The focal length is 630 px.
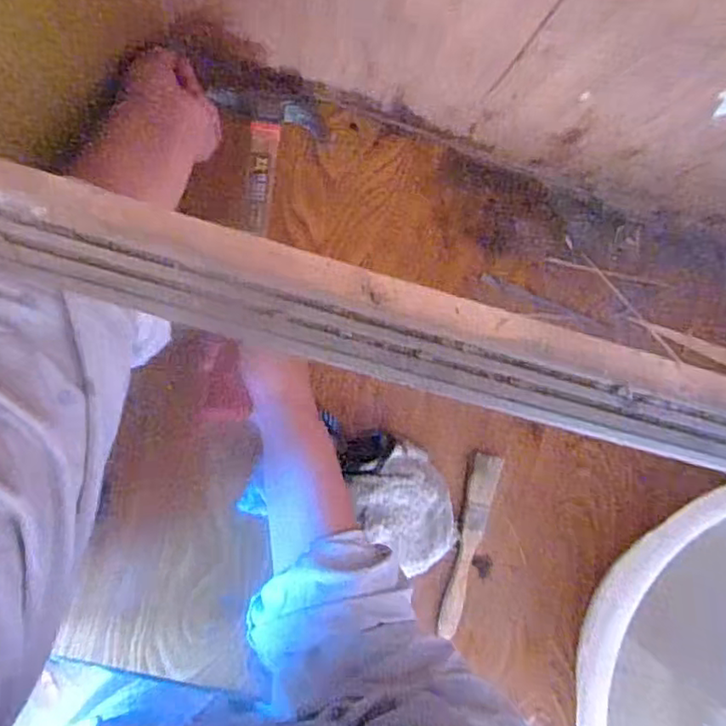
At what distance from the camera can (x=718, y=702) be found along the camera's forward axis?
618mm

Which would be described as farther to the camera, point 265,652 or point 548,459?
point 548,459

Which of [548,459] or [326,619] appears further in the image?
[548,459]

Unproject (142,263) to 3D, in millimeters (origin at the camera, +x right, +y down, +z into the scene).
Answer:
(-82, -37, 232)

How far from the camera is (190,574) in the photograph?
545mm

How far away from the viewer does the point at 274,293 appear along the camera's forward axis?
236 millimetres

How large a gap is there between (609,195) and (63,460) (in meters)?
0.537

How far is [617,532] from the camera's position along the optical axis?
58.9cm

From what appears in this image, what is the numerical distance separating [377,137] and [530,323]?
0.378m

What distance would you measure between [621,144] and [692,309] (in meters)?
0.209

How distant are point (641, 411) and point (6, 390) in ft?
0.847

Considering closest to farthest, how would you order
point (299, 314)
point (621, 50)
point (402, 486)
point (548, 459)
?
point (299, 314)
point (621, 50)
point (402, 486)
point (548, 459)

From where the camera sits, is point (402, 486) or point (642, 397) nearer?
point (642, 397)

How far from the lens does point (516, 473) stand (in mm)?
579

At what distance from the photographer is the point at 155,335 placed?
36.8 centimetres

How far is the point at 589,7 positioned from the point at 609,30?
2.1cm

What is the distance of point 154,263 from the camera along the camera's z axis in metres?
0.232

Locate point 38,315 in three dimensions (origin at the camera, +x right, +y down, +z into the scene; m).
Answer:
(-0.149, -0.022, 0.288)

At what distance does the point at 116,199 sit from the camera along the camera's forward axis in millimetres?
228

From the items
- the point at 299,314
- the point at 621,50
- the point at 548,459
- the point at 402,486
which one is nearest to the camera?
the point at 299,314

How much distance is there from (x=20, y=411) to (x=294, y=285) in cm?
11.9

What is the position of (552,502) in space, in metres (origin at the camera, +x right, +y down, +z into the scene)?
(0.180, 0.133, 0.594)

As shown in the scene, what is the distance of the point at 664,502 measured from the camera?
57.2 centimetres
